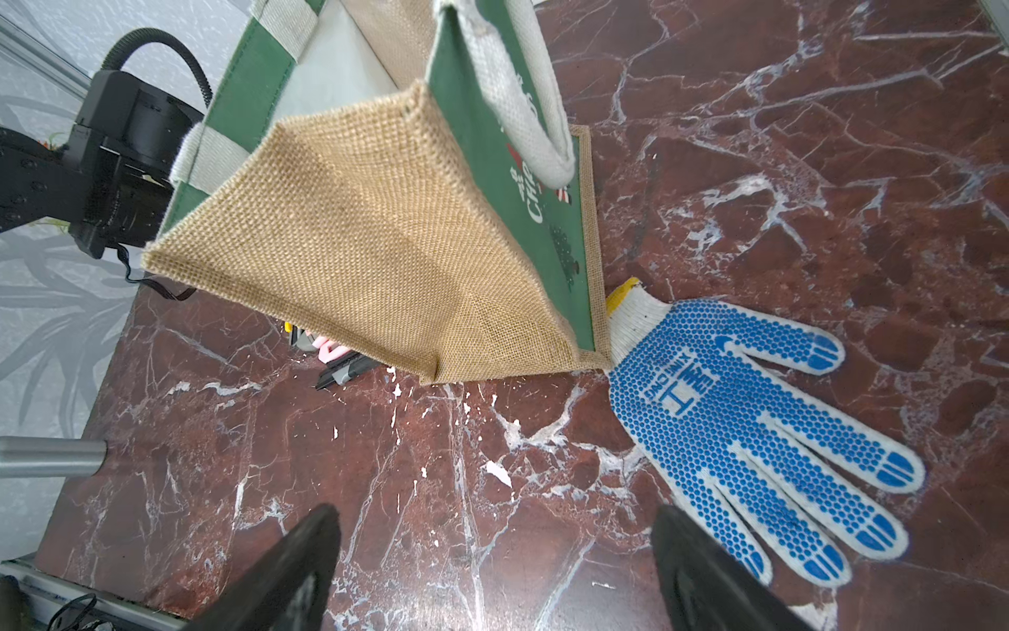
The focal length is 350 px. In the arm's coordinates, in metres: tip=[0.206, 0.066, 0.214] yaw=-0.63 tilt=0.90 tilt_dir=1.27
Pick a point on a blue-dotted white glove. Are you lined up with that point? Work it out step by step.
Blue-dotted white glove: at (736, 426)
Spot straight below the gripper: (594, 487)
Gap right in the picture ≈ 0.102 m
Gap up in the picture ≈ 0.040 m
Picture right, in the arm's axes = (cos(yaw), sin(yaw)) = (cos(-0.63), sin(-0.63)) = (0.808, -0.589)
Picture up, in the arm's axes = (-sin(yaw), cos(yaw)) = (0.589, 0.808)
Move = gap right × picture right + gap up × picture up = 0.102 × (0.808, -0.589) + 0.040 × (0.589, 0.808) = (0.106, -0.028) m
New position = tip + move = (0.206, 0.066) + (0.106, -0.028) = (0.312, 0.038) m
Distance to move = √(0.106² + (-0.028)²) = 0.110 m
Lined up (within 0.02 m)? 0.110 ≥ 0.02, so no
